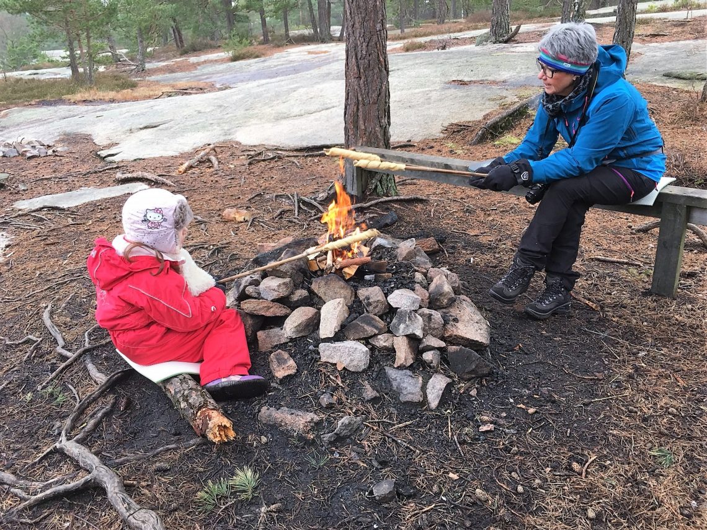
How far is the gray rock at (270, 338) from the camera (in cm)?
310.2
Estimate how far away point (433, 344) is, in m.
2.842
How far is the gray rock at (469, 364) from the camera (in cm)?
275.8
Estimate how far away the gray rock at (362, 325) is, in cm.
296.1
